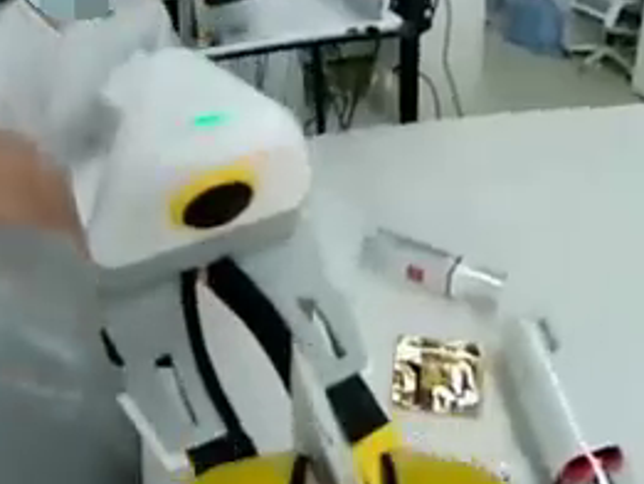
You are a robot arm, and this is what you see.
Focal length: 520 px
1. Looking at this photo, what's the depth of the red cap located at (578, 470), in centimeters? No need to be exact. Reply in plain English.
The red cap located at (578, 470) has a depth from the camera of 24 cm.
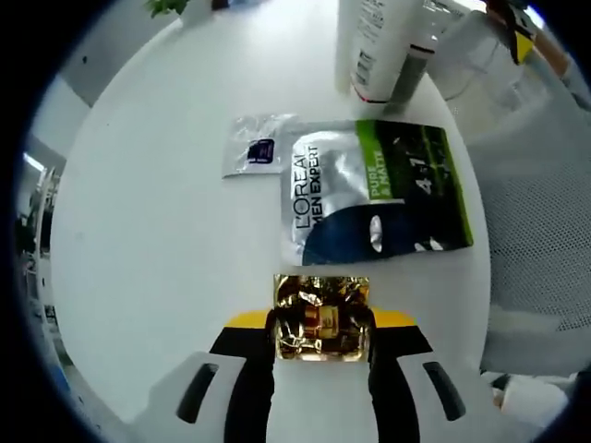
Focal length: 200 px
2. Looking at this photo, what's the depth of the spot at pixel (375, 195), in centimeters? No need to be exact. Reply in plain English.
The spot at pixel (375, 195) has a depth from the camera of 14 cm.
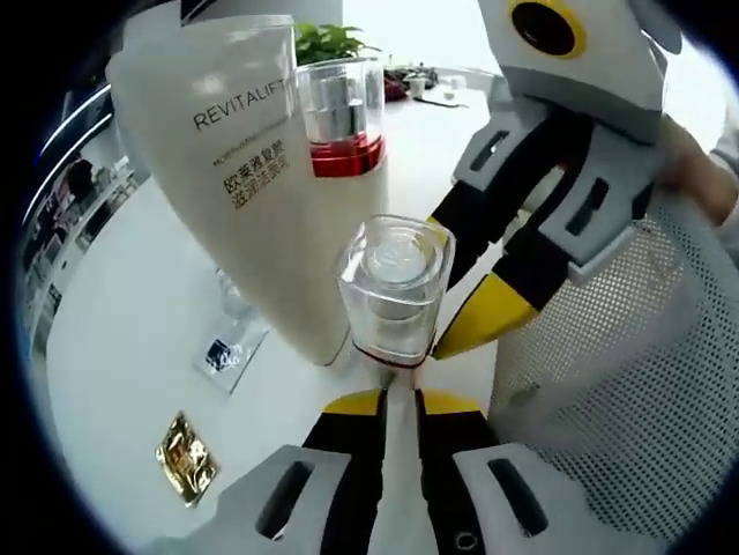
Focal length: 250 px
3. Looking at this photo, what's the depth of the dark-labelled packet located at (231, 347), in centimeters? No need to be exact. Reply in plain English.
The dark-labelled packet located at (231, 347) has a depth from the camera of 16 cm.
